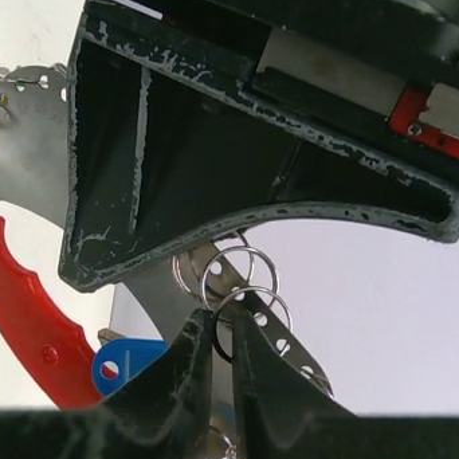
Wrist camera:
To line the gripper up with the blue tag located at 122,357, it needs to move 3.3cm to the left.
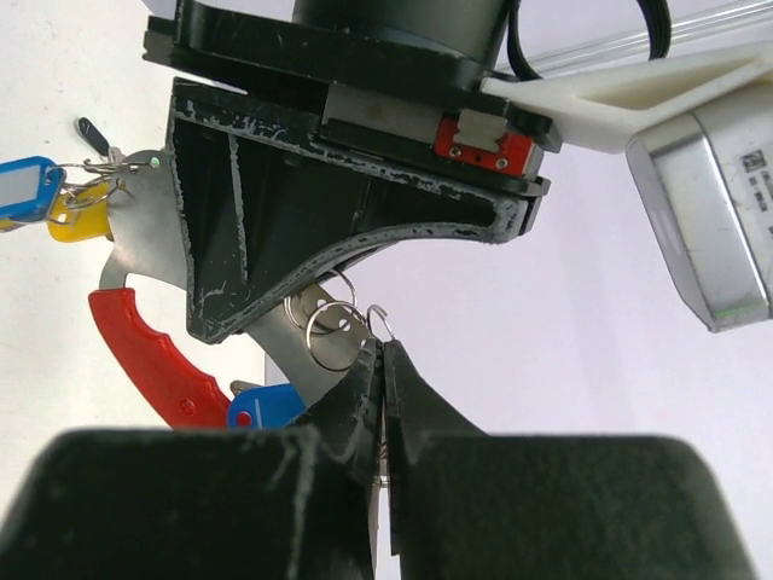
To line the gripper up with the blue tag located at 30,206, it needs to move 14.0cm to the left.
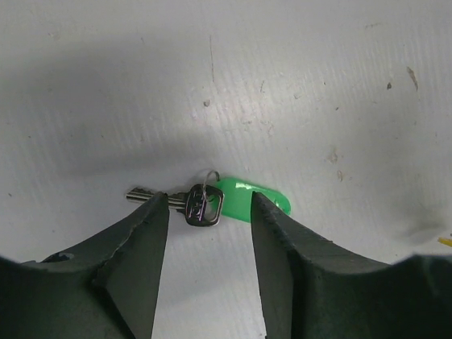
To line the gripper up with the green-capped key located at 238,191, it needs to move 1.5cm to the right.
